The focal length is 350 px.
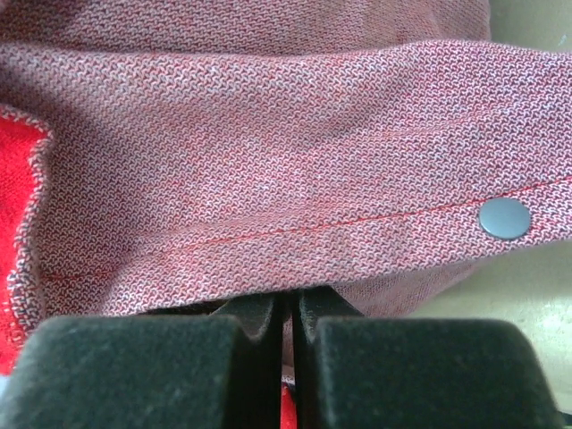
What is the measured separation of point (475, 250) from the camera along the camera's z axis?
0.310 ft

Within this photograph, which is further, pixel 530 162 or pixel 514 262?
pixel 514 262

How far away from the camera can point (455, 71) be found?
110 millimetres

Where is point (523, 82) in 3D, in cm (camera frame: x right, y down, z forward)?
(7.2, -4.2, 10.7)

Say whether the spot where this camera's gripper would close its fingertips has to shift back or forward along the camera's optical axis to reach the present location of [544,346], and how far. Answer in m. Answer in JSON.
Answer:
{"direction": "forward", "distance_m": 0.091}

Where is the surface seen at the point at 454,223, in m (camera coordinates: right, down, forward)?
(0.046, 0.001, 0.099)

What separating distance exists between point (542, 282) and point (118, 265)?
0.853ft

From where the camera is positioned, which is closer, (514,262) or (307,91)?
(307,91)

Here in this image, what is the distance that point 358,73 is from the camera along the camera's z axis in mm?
108

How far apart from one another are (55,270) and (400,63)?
12.4 centimetres

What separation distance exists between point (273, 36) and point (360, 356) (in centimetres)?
11.0

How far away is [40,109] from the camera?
0.10 metres

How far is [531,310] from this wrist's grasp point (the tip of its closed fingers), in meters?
0.20

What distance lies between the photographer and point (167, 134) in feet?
0.36

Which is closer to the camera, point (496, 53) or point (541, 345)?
point (496, 53)

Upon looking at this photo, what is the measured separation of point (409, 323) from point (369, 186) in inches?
2.96

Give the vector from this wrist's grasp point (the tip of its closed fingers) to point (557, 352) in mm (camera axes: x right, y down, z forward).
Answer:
(181, 75, 86)

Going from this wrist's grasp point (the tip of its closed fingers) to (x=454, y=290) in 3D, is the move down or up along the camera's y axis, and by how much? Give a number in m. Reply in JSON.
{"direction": "down", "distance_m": 0.044}

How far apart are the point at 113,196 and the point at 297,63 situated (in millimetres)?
70

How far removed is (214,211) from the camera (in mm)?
110

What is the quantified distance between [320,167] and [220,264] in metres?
0.04

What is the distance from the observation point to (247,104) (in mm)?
106

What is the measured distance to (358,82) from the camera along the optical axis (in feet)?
0.35

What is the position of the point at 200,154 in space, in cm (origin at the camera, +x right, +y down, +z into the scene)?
(-2.9, -2.1, 11.2)

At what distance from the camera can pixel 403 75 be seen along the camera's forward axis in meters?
0.11
